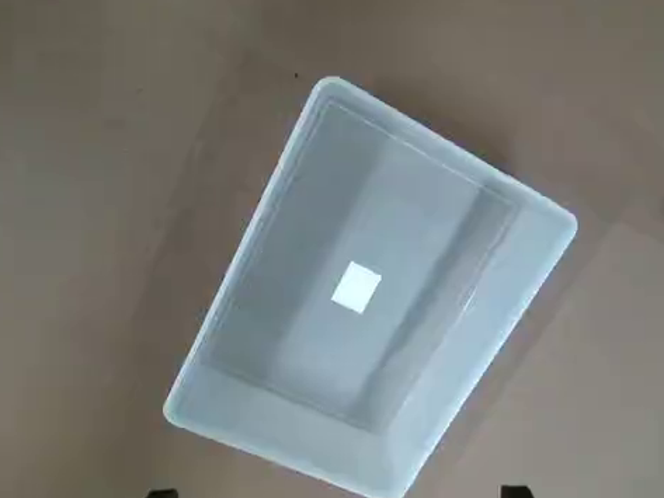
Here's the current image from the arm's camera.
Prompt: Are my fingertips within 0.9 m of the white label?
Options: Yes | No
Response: Yes

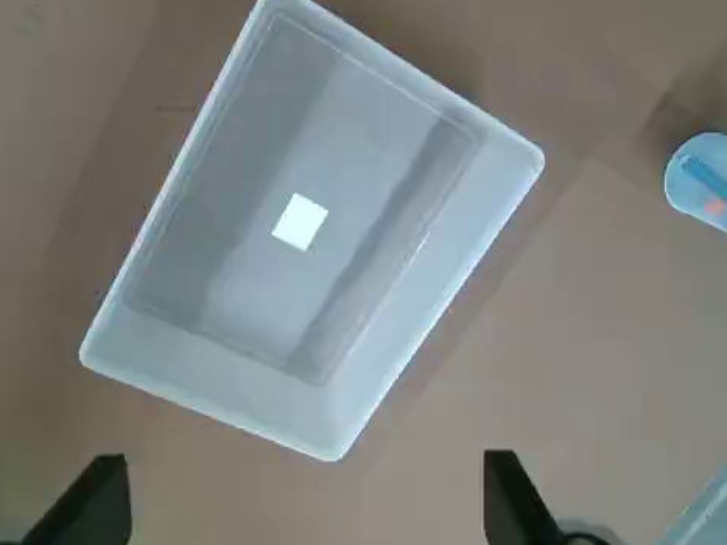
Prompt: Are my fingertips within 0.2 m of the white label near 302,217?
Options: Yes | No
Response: No

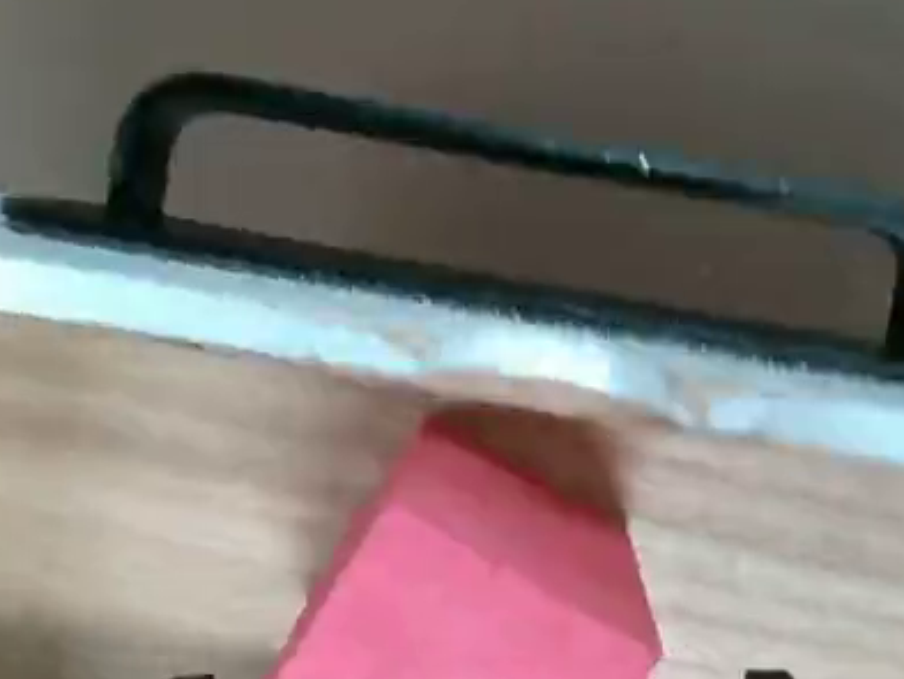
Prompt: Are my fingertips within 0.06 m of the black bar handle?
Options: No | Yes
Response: No

